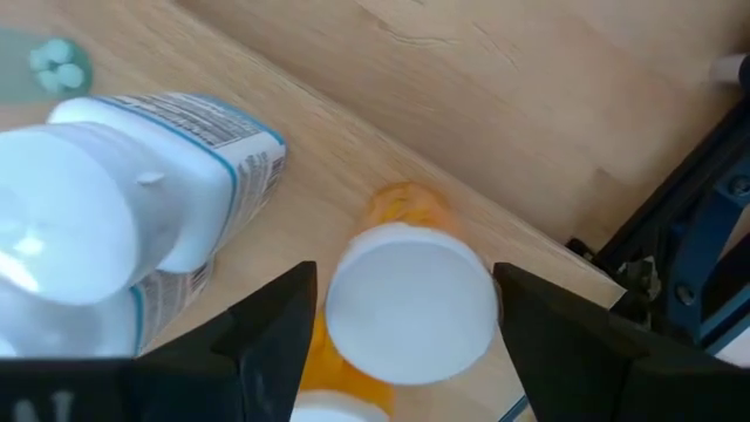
When laying out callouts, which side of the large white bottle at pixel [129, 211], right or left, is nearer the gripper?
[1] right
[2] left
1
To move the view from the upright orange bottle at pixel [408, 303] over to the large white bottle at pixel [129, 211], should the frame pan right or left?
[1] right
[2] left
2
